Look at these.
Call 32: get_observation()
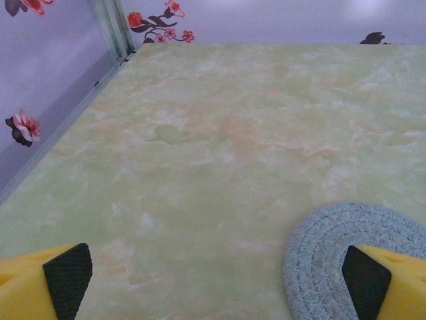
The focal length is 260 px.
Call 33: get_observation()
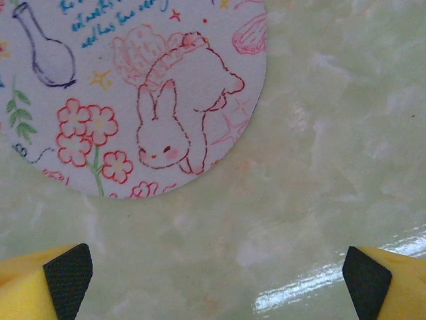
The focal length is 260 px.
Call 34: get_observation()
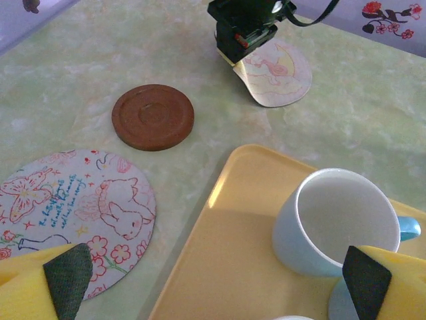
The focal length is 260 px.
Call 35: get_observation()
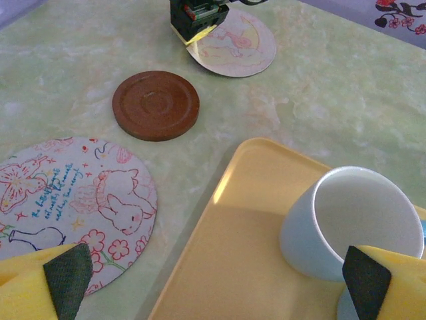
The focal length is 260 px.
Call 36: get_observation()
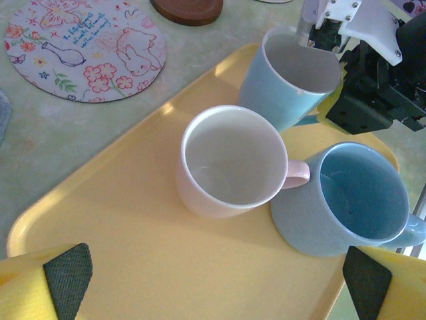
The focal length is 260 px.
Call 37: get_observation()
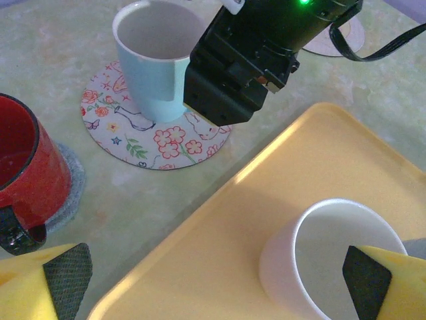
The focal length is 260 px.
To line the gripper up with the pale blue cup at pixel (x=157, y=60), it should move 0.050 meters to the left and 0.040 meters up.
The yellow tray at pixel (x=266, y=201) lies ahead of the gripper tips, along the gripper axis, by 0.156 meters.
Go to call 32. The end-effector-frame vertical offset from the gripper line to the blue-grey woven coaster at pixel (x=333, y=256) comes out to 0.061 meters down.
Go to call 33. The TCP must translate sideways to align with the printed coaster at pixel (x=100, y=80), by 0.067 meters to the left.
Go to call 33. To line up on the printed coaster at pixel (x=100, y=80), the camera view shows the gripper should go up.
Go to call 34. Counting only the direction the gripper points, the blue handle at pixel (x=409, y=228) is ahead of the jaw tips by 0.094 meters.
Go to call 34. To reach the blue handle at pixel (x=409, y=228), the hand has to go right.
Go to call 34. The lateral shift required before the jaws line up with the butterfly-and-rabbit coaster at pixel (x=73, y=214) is 0.158 meters to the left.
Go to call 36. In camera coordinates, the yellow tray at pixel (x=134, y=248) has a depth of 0.243 meters.
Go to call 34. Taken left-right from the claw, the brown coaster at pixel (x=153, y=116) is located 0.087 meters to the left.
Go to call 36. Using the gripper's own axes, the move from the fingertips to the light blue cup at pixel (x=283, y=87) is 0.056 meters to the right, 0.017 meters up and 0.158 meters forward.
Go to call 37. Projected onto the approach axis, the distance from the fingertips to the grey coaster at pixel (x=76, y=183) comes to 0.140 meters.
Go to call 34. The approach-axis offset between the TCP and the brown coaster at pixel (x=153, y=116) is 0.269 meters.
